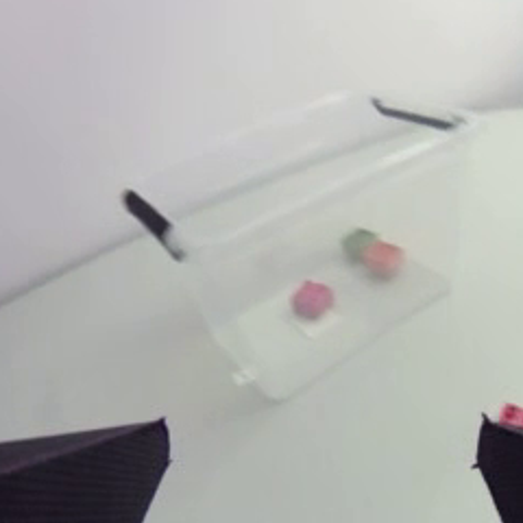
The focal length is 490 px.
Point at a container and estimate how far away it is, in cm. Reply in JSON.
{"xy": [349, 186], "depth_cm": 32.7}
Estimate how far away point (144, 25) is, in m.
0.561
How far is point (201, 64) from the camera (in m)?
0.633
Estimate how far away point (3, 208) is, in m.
0.584
